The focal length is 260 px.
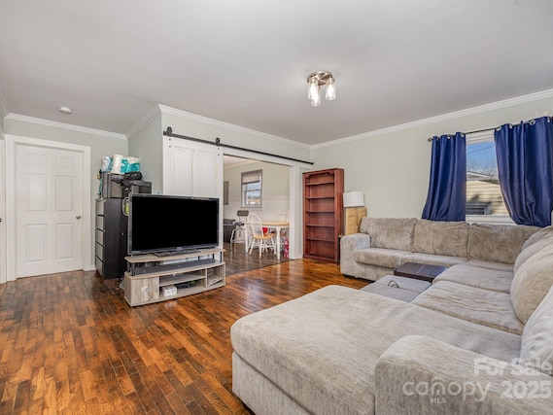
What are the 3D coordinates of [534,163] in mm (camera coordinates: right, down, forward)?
(3086, -526, 3262)

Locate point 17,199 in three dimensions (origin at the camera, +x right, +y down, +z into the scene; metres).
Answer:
(-3.83, -0.11, 3.59)

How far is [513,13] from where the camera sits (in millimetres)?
1899

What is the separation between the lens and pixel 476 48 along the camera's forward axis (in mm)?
2289

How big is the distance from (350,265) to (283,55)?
3.00m

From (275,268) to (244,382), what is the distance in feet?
10.4

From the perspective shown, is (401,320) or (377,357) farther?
(401,320)

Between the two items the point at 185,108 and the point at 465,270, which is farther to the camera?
the point at 185,108

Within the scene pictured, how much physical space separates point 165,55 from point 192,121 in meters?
1.43

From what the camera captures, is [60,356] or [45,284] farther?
[45,284]

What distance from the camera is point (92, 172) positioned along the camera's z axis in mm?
4151

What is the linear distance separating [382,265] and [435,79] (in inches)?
91.4

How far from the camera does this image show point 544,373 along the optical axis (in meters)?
0.77

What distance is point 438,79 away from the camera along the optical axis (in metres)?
2.83

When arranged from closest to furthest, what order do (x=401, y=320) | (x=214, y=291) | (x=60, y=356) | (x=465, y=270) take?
1. (x=401, y=320)
2. (x=60, y=356)
3. (x=465, y=270)
4. (x=214, y=291)

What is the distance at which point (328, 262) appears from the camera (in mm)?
4986

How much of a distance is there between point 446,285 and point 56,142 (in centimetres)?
534

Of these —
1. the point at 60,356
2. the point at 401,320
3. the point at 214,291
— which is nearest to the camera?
the point at 401,320

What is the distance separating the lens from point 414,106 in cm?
357

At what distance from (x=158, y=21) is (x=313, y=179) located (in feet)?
13.3

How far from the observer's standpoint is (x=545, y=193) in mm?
3169

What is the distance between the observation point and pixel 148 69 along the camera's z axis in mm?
2439

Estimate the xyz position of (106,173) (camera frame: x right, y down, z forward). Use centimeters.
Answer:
(-257, -51, 373)
